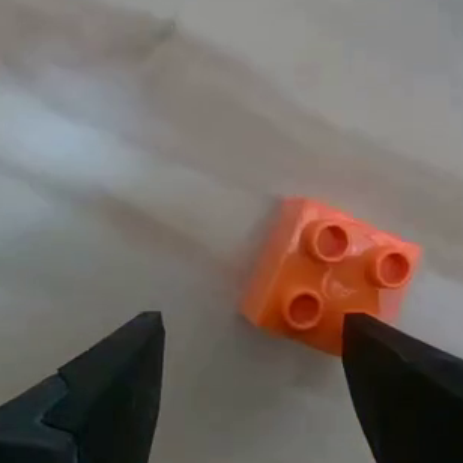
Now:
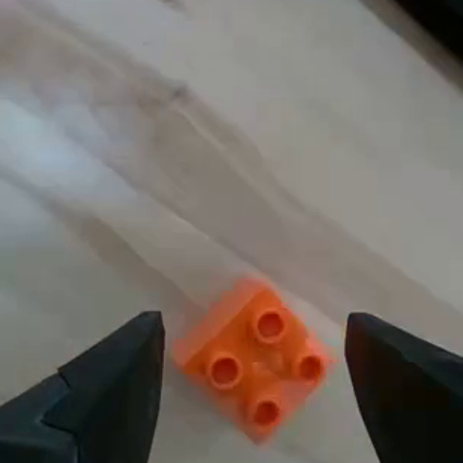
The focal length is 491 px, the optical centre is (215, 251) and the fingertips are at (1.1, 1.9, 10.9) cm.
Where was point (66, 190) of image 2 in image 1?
[66, 168]
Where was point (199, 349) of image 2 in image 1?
[267, 297]
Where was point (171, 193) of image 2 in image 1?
[178, 144]
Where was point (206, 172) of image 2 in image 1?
[215, 114]
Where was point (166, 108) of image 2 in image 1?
[154, 53]
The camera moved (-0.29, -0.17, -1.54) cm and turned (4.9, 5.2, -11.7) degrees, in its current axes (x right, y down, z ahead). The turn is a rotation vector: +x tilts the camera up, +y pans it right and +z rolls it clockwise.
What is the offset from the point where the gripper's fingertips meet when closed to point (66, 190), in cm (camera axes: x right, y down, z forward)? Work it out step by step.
Same point in image 1: (66, 168)
Lens distortion: small
With the camera's turn undone = (66, 168) rotated by (-4.9, -5.2, 11.7) degrees = (35, 175)
Shift in x = 35 - 66 = -31 px
Pixels from centre = 35 - 215 = -180 px
Depth = (focal length * move right - pixels from centre * move ahead) / shift = (491 * (-0.29) - (-180) * (-1.54)) / (-31) = (-142.39 - 277.2) / (-31) = -419.59 / (-31) = 13.5 cm
Right of the camera = (x - centre x) * depth / focal length = (66 - 215) * 13.5 / 491 = -4.1 cm
Down from the camera = (y - centre y) * depth / focal length = (190 - 251) * 13.5 / 491 = -1.7 cm
Offset = (right, down, depth) - fingertips = (-4.1, -1.7, 13.5) - (1.1, 1.9, 10.9) = (-5.2, -3.6, 2.6) cm
Is that point where the fingertips would close? no
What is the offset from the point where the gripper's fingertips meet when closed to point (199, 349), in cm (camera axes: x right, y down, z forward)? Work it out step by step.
Same point in image 1: (267, 297)
Lens distortion: small
With the camera's turn undone = (267, 297) rotated by (-4.9, -5.2, 11.7) degrees = (208, 344)
Shift in x = 208 - 199 = 9 px, too small to triangulate
Estimated depth: about 12.8 cm
Right of the camera = (x - centre x) * depth / focal length = (199 - 215) * 12.8 / 491 = -0.4 cm
Down from the camera = (y - centre y) * depth / focal length = (349 - 251) * 12.8 / 491 = 2.6 cm
Offset = (right, down, depth) - fingertips = (-0.4, 2.6, 12.8) - (1.1, 1.9, 10.9) = (-1.5, 0.7, 1.9) cm
Is that point where the fingertips would close? no
